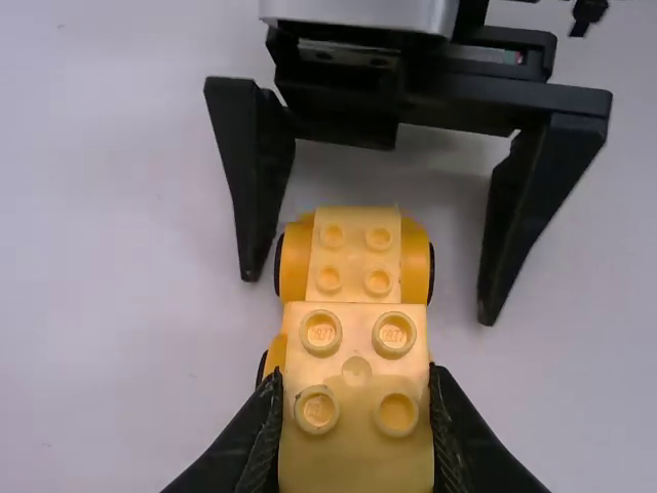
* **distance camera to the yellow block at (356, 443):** 8 cm
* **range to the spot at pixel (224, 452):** 6 cm
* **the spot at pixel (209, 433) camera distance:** 15 cm
